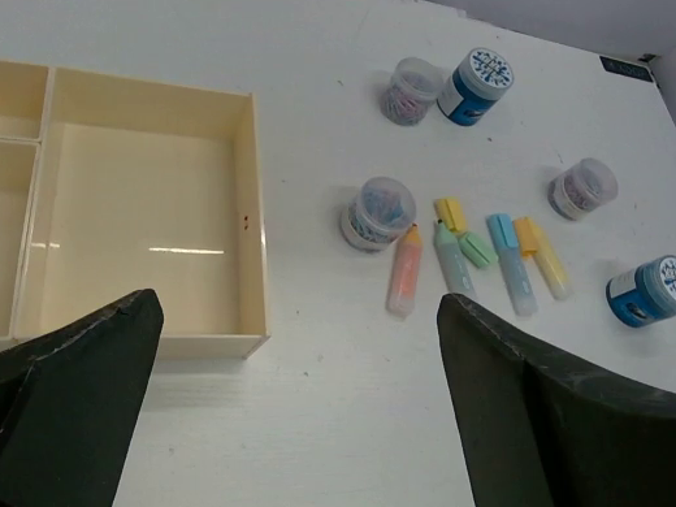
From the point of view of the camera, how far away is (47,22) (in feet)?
1.610

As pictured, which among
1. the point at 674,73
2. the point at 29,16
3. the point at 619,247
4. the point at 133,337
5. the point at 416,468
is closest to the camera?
the point at 133,337

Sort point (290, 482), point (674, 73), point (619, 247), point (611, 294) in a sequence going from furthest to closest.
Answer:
point (674, 73), point (619, 247), point (611, 294), point (290, 482)

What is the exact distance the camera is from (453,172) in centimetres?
60.8

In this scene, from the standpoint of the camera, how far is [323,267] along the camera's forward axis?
0.494m

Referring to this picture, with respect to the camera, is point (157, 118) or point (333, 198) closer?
point (157, 118)

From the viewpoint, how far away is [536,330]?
558 millimetres

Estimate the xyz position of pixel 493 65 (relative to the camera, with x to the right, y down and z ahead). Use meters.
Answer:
(0.183, -0.222, 0.605)

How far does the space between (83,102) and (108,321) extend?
38.9 cm

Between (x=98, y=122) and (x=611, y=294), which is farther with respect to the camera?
(x=611, y=294)

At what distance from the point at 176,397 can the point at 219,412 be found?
1.43 inches

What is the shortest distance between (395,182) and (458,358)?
15.08 inches

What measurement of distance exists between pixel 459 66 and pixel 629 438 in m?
0.610

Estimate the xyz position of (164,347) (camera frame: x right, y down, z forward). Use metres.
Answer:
(-0.128, 0.069, 0.370)

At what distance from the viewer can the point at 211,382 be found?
1.355ft

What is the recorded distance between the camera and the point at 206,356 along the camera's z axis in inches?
16.23

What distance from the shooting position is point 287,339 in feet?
1.481

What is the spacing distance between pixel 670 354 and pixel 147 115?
639mm

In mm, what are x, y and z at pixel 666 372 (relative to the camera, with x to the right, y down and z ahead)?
(379, 137, 603)

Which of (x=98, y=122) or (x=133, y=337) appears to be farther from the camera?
(x=98, y=122)

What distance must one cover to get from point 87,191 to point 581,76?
73.0 cm

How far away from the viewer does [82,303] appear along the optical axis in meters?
0.399

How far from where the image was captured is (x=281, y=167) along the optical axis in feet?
1.714
